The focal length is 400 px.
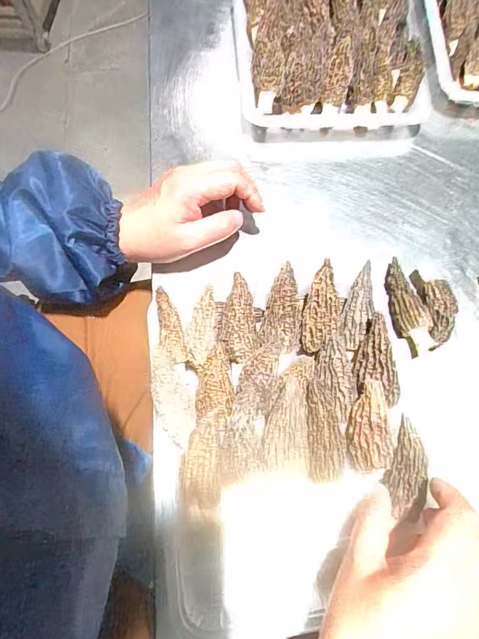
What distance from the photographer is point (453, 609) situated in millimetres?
225

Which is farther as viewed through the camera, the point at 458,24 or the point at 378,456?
the point at 458,24

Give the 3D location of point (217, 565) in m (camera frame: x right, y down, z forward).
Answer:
(-0.016, 0.179, 0.292)

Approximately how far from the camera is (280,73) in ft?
1.37

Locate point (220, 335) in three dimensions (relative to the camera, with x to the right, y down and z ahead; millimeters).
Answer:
(-15, 13, 326)

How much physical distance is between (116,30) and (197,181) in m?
1.57

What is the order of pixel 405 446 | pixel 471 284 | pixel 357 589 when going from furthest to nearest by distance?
pixel 471 284 > pixel 405 446 > pixel 357 589

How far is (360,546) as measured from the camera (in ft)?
0.84

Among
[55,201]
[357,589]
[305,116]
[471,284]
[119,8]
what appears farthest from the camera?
[119,8]

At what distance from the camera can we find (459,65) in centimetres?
47.2

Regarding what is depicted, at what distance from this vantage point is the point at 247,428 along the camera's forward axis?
28.8 cm

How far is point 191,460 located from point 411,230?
1.049 feet

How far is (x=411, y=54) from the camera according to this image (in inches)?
17.71

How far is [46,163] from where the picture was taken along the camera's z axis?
339 millimetres

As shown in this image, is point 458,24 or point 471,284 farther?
point 458,24

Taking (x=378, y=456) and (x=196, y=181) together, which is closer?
(x=378, y=456)

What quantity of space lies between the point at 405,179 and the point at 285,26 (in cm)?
21.9

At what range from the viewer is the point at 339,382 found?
12.19 inches

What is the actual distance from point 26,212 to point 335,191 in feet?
1.00

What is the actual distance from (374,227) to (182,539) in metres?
0.34

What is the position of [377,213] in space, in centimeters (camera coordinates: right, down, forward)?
(14.7, -11.3, 42.8)

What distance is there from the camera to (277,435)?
0.967 feet

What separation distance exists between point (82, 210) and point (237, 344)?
0.17 m
